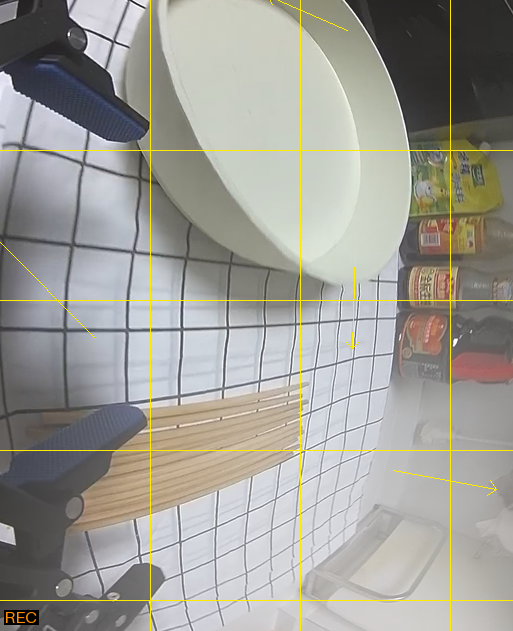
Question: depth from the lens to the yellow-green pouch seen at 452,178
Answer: 0.425 meters

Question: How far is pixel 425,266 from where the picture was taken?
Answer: 0.441 meters

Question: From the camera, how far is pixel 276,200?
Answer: 0.232 meters

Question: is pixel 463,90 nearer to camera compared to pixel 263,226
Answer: No

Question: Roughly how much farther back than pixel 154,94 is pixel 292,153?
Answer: 0.123 meters

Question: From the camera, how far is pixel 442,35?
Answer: 0.332 meters

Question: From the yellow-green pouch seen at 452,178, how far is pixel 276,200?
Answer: 0.379 meters

